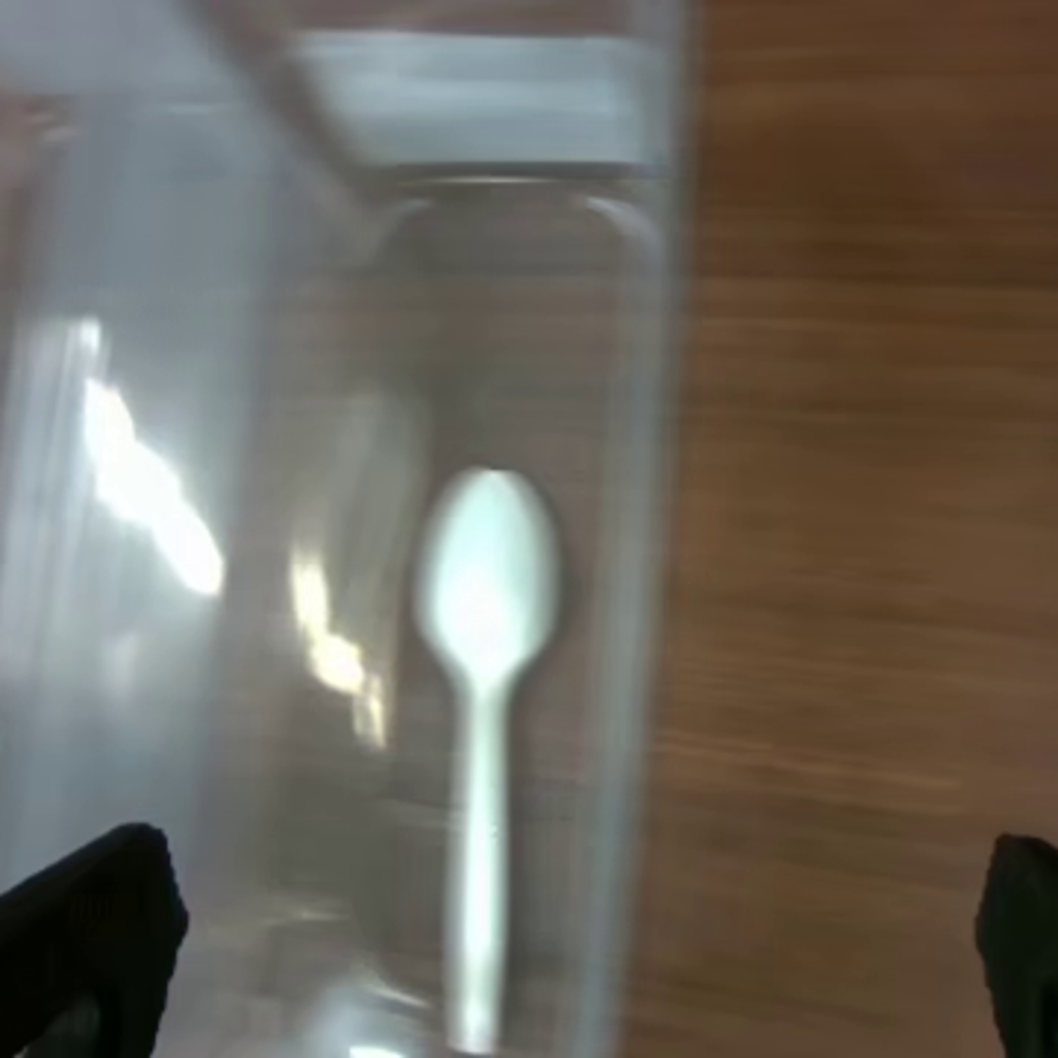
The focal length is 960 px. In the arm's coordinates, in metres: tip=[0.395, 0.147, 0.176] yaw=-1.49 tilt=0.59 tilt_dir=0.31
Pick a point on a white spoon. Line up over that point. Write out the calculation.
White spoon: pixel (489, 553)
Going straight down, the gripper lands at: (676, 740)
Error right in the picture ≈ -0.056 m
Error up in the picture ≈ 0.056 m
Picture right, in the arm's axes = (cos(yaw), sin(yaw)) = (cos(-1.49), sin(-1.49)) = (0.081, -0.997)
Picture up, in the arm's axes = (-sin(yaw), cos(yaw)) = (0.997, 0.081)
Move = error right × picture right + error up × picture up = -0.056 × (0.081, -0.997) + 0.056 × (0.997, 0.081) = (0.051, 0.060) m
Target = tip + move = (0.395, 0.147) + (0.051, 0.060) = (0.446, 0.207) m
Distance to move = √(0.051² + 0.060²) = 0.079 m
Lined up before the move (within 0.02 m)? 0.079 ≥ 0.02, so no
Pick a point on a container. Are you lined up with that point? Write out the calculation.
Container: pixel (130, 274)
Going straight down, the gripper lands at: (676, 740)
Error right in the picture ≈ -0.190 m
Error up in the picture ≈ 0.157 m
Picture right, in the arm's axes = (cos(yaw), sin(yaw)) = (cos(-1.49), sin(-1.49)) = (0.081, -0.997)
Picture up, in the arm's axes = (-sin(yaw), cos(yaw)) = (0.997, 0.081)
Move = error right × picture right + error up × picture up = -0.190 × (0.081, -0.997) + 0.157 × (0.997, 0.081) = (0.141, 0.202) m
Target = tip + move = (0.395, 0.147) + (0.141, 0.202) = (0.536, 0.349) m
Distance to move = √(0.141² + 0.202²) = 0.246 m
Lined up (within 0.02 m)? 0.246 ≥ 0.02, so no
